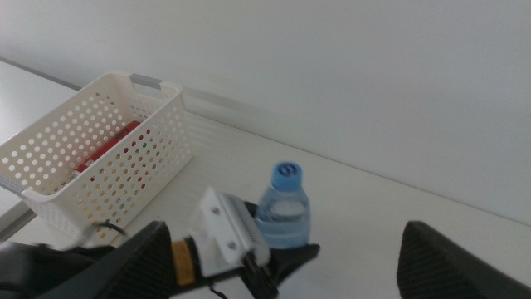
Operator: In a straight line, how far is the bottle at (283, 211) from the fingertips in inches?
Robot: 11.4 inches
